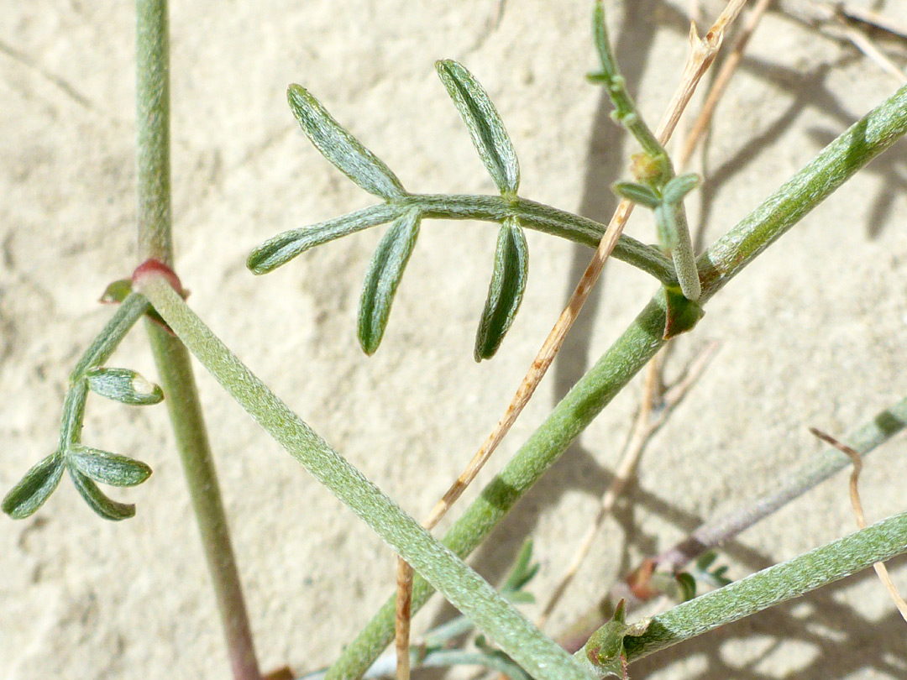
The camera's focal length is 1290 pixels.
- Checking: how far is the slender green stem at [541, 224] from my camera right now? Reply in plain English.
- Maybe 3.6 inches.
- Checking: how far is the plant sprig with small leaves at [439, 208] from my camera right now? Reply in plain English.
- Maybe 3.5 inches.
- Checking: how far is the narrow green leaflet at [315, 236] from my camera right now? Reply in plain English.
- Maybe 3.6 inches.
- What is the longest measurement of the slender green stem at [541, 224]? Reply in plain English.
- Roughly 0.8 inches.
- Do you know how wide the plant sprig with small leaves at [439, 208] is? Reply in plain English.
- My estimate is 0.8 inches.
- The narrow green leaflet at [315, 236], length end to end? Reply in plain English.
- 0.5 inches, roughly.
